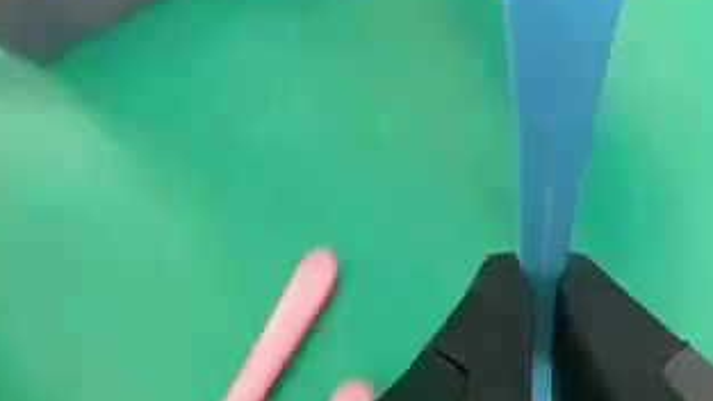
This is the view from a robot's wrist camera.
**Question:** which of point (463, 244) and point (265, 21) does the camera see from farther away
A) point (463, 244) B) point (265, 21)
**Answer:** B

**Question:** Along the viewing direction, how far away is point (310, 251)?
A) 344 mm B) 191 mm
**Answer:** A

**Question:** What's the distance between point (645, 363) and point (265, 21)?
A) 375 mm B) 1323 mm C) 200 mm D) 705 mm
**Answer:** A

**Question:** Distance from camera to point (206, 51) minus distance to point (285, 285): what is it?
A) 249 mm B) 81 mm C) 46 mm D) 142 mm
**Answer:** B

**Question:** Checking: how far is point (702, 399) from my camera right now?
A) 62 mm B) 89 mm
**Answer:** A

